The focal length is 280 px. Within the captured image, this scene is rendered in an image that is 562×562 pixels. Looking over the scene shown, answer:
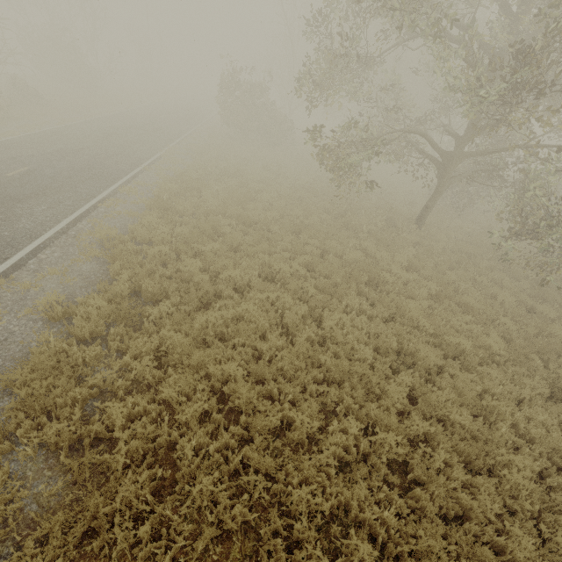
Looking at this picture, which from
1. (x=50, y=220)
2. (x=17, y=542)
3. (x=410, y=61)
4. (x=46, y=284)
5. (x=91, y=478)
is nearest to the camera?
(x=17, y=542)

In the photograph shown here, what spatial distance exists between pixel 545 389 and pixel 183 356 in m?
8.52

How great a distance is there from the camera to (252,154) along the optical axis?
2172cm

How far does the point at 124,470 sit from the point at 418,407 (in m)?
5.63

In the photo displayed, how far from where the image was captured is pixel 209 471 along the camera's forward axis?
4242mm

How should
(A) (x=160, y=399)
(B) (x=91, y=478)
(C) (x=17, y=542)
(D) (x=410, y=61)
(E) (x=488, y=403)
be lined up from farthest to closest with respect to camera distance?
1. (D) (x=410, y=61)
2. (E) (x=488, y=403)
3. (A) (x=160, y=399)
4. (B) (x=91, y=478)
5. (C) (x=17, y=542)

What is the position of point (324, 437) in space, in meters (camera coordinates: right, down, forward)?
(0.82, 2.95, 5.29)

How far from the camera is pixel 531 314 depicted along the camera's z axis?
9.95 m

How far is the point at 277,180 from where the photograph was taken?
1681 centimetres

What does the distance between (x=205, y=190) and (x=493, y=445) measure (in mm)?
13395

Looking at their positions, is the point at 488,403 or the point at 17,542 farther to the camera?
the point at 488,403

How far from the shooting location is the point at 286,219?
12.5m

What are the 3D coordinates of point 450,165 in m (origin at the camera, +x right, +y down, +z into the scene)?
(7.58, -5.15, 12.53)

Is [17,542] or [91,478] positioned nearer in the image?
[17,542]

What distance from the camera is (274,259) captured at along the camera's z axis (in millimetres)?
9570

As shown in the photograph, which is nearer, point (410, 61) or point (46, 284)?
point (46, 284)

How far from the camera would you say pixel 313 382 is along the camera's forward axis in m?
6.29

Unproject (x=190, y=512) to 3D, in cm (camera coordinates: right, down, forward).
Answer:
(-131, 338, 410)

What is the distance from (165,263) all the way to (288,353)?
195 inches

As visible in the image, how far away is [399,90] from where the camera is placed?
1379cm

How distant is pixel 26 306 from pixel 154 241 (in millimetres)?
3914

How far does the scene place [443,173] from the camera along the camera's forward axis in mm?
12836

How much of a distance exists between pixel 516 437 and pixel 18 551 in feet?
26.9
